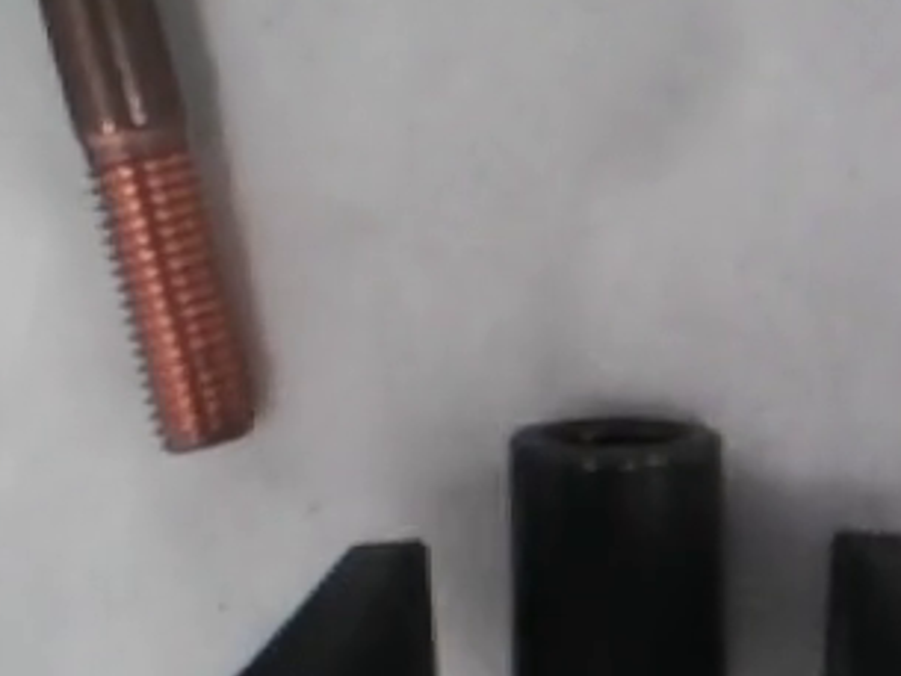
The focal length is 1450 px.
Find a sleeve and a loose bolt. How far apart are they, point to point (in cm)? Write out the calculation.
Sleeve: pixel (618, 665), depth ≈ 11.6 cm
Loose bolt: pixel (96, 16), depth ≈ 12.7 cm
Gap in the image plane ≈ 7.0 cm
Depth gap = 12.7 - 11.6 = 1.1 cm
Straight-line distance = sqrt(gap in the image plane^2 + depth gap^2) = sqrt(7.0^2 + 1.1^2) = 7.1 cm
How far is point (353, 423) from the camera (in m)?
0.138
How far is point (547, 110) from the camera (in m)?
0.131
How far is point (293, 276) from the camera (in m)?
0.137
